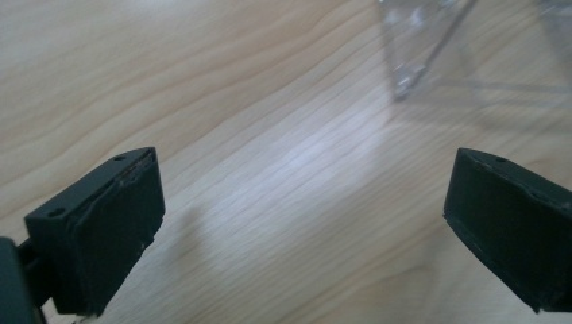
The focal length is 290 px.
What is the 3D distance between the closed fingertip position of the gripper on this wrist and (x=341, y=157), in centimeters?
2.3

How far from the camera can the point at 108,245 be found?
64 millimetres

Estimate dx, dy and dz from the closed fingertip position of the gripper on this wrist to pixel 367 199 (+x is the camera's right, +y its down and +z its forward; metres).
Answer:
(0.024, 0.013, 0.010)

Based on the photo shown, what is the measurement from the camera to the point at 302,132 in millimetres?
132

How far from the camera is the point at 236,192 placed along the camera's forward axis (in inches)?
4.71

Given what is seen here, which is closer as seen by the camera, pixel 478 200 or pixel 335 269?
pixel 478 200

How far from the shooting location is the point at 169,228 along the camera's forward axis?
0.369 feet

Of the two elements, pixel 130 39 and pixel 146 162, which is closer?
pixel 146 162

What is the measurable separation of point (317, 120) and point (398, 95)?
0.145 feet

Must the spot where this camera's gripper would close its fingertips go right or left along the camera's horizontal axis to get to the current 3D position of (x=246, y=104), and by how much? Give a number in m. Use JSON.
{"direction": "left", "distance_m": 0.028}

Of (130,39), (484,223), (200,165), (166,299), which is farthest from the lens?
(130,39)

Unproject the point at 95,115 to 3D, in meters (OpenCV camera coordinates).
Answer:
(-0.085, -0.021, 0.130)

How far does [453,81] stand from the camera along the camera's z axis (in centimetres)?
15.0

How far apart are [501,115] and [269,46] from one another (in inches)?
4.77

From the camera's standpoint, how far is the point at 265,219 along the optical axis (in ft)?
0.381

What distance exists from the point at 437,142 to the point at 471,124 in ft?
0.071

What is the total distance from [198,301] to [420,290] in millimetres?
81

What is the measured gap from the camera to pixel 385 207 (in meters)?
0.121

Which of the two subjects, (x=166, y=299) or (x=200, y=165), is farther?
(x=200, y=165)

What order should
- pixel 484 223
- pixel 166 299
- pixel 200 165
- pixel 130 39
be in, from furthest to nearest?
pixel 130 39
pixel 200 165
pixel 166 299
pixel 484 223

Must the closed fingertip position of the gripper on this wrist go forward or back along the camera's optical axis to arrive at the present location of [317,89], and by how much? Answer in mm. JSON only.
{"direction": "forward", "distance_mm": 31}

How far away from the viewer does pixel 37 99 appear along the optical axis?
13.2 cm

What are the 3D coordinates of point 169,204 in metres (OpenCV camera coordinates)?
(-0.046, 0.017, 0.116)

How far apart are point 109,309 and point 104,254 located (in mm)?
53

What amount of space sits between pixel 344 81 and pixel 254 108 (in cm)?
4.7

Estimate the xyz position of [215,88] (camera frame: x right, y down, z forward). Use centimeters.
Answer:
(-3.4, -3.5, 13.9)

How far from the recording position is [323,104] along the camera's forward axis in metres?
0.139
